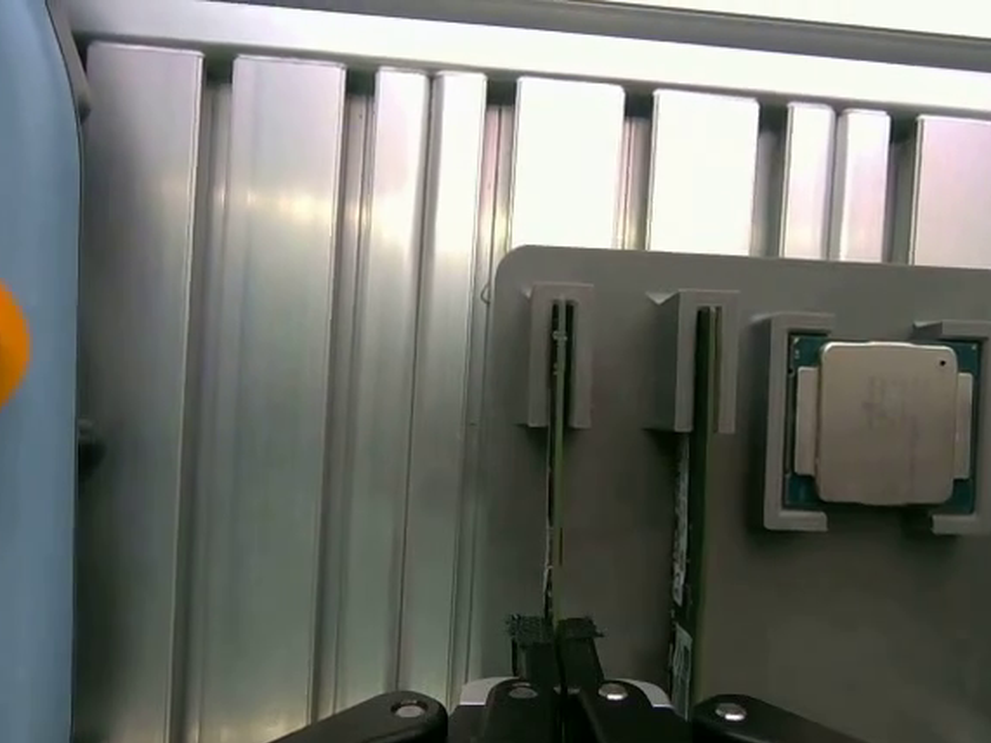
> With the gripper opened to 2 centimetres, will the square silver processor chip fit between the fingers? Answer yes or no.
no
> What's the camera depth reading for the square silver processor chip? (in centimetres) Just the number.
18.1
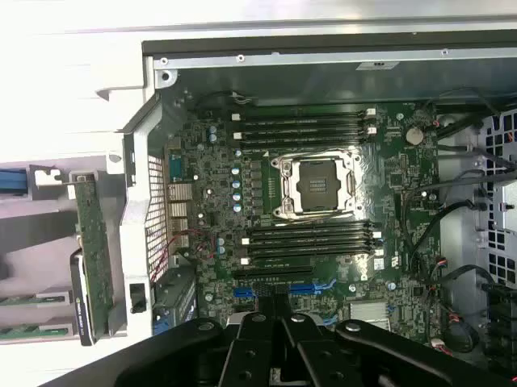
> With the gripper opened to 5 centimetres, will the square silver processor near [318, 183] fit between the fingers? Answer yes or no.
no
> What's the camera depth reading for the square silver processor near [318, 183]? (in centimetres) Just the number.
35.8
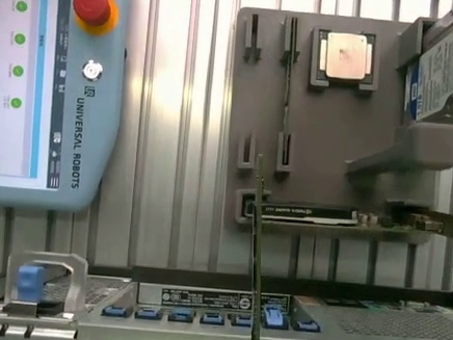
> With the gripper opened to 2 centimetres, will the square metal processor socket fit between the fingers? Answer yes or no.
no
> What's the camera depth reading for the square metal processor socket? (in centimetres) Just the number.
38.5
